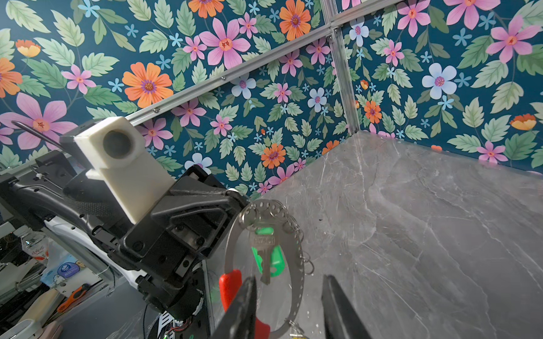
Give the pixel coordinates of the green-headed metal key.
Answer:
(264, 242)

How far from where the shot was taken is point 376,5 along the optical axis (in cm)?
53.4

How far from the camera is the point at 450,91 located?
496 millimetres

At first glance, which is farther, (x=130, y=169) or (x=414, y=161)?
(x=414, y=161)

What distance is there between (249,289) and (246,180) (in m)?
0.738

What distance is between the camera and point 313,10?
2.318 feet

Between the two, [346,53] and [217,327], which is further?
[346,53]

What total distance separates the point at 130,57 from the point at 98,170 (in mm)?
555

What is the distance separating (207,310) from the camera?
479 millimetres

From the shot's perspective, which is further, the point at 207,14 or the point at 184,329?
the point at 207,14

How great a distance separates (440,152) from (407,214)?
0.259 metres

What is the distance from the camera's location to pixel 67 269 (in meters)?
0.714

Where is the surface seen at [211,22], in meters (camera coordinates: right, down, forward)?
(-0.172, -0.405, 0.620)

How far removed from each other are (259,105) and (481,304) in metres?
0.707

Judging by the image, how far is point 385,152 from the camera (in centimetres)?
66.1

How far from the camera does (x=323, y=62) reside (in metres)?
0.778

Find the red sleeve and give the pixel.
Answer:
(230, 288)

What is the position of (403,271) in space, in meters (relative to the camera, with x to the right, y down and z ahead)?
(0.243, 0.176, 0.364)

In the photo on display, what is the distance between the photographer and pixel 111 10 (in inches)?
21.48
